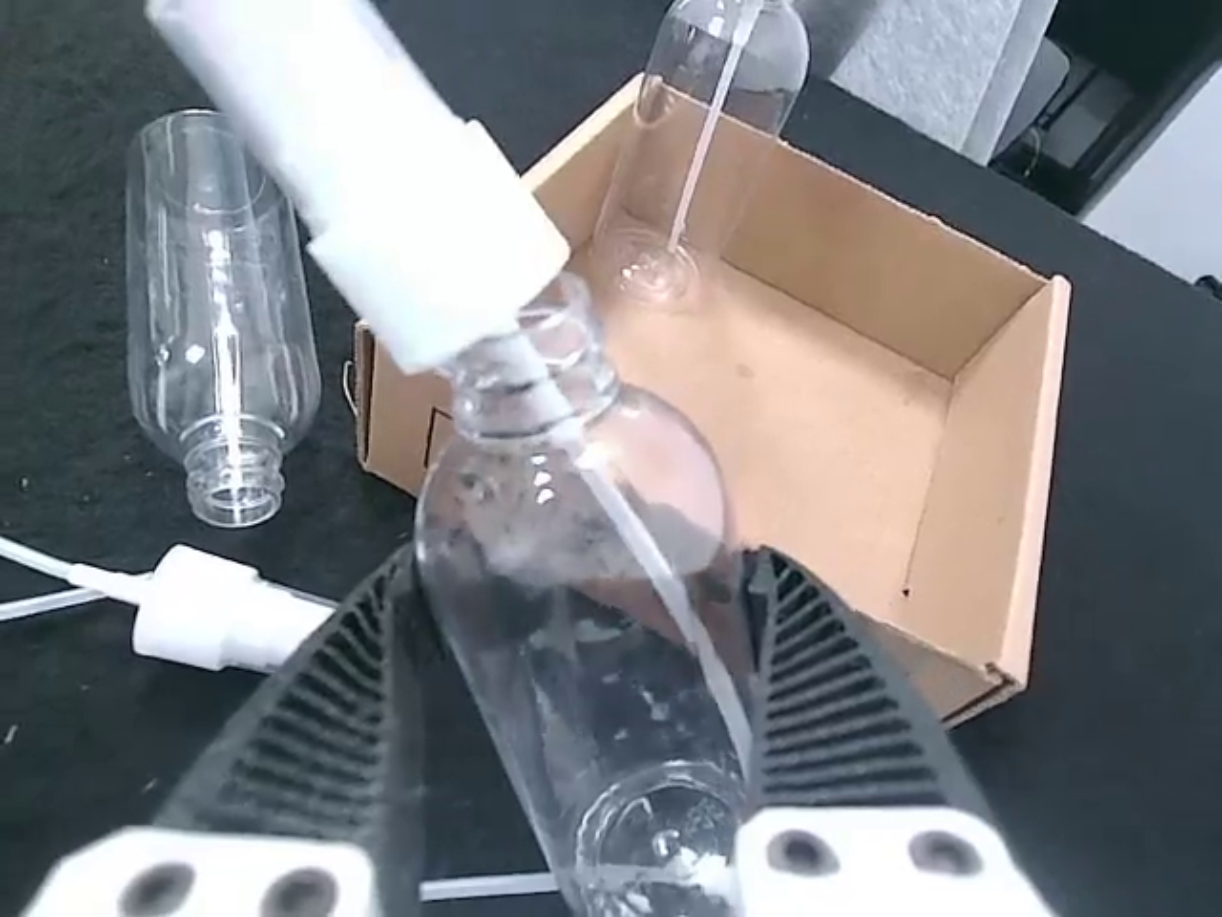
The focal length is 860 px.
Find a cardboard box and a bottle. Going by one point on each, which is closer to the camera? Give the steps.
Cardboard box: at (863, 367), depth ≈ 28.9 cm
Bottle: at (579, 553), depth ≈ 10.2 cm
Compare the depths: 10.2 < 28.9
Closer to the camera: bottle
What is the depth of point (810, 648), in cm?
10.3
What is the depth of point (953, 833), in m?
0.078
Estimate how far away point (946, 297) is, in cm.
28.4
